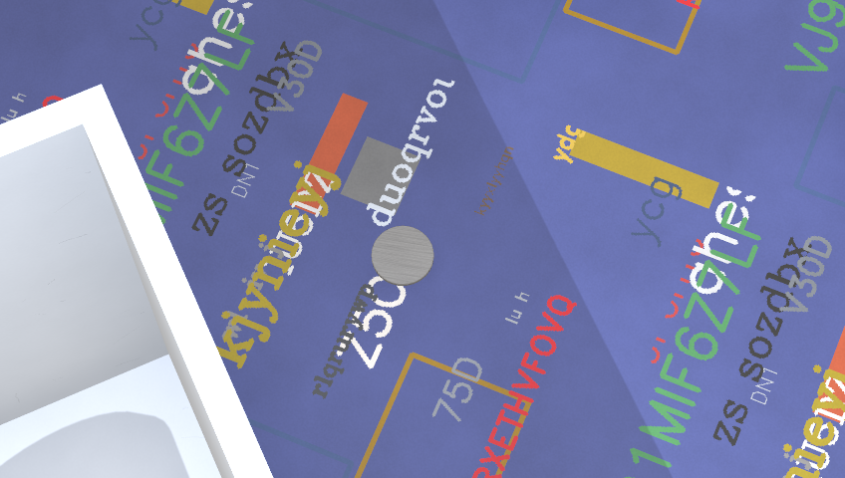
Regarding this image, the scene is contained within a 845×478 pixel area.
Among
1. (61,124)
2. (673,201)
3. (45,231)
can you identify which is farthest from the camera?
(673,201)

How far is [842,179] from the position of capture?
0.851 meters

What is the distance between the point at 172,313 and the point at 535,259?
0.866 feet

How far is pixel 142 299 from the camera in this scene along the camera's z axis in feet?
2.503

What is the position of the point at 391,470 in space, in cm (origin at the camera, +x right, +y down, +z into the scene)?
(-1.2, 8.5, 81.2)

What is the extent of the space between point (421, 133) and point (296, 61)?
0.191 ft

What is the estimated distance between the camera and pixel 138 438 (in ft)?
2.669

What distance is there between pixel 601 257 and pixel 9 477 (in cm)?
23.6

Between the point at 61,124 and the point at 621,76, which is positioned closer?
the point at 61,124

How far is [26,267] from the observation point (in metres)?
0.695

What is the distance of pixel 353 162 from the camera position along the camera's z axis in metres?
0.855

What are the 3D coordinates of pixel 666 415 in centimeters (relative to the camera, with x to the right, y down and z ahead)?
(9.1, 6.6, 81.9)

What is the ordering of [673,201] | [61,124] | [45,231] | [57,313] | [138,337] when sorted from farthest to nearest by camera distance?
[673,201] > [138,337] > [57,313] > [45,231] > [61,124]

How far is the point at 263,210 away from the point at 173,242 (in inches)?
1.43

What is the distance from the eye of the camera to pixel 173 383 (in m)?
0.821

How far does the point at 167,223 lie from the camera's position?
0.846 meters

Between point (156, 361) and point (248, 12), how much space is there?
0.491 ft

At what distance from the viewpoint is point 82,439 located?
81.3 cm

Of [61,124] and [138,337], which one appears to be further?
[138,337]

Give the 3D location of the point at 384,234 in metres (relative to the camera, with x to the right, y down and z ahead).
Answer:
(-0.015, -0.002, 0.842)

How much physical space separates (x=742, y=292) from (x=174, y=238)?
218 mm

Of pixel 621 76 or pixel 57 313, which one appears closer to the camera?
pixel 57 313

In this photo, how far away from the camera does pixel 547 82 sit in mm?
866
